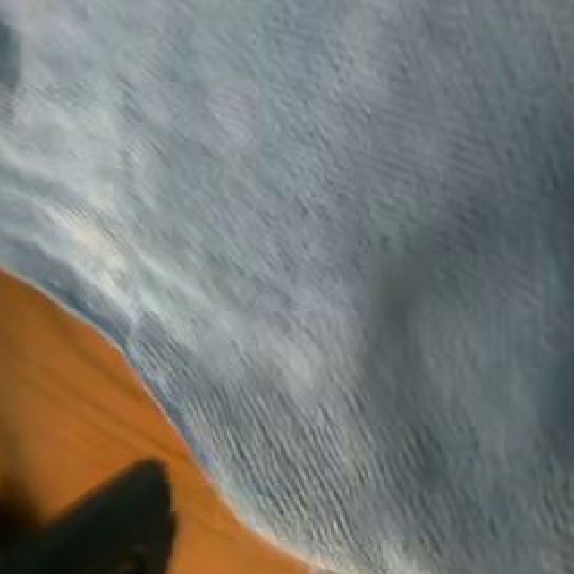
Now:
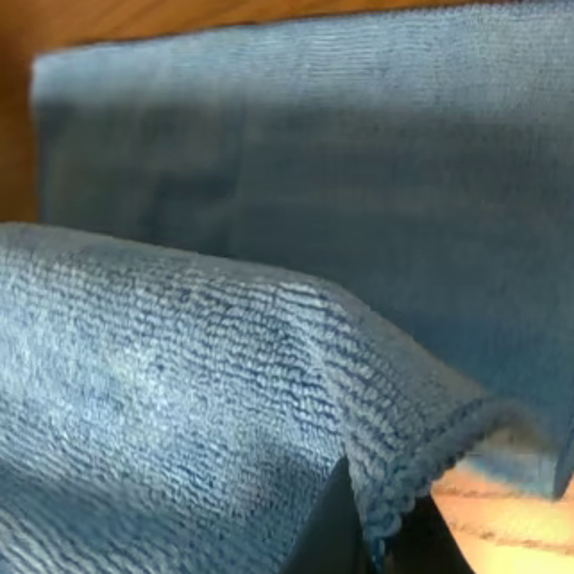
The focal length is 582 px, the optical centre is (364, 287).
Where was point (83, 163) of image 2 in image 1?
out of view
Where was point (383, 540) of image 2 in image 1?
on the gripper
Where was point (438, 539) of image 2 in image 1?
on the gripper
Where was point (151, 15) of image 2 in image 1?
out of view
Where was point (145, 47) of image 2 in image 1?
out of view
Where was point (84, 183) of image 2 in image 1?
out of view
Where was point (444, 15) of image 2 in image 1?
out of view
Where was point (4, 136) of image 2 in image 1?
out of view
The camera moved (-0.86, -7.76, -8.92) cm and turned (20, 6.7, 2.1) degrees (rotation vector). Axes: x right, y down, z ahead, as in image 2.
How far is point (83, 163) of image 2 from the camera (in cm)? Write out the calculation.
Match in image 1: out of view, so can't triangulate
Depth ≈ 29.2 cm
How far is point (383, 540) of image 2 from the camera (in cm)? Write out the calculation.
Match in image 1: it moves with the camera, so can't triangulate
Depth ≈ 6.8 cm
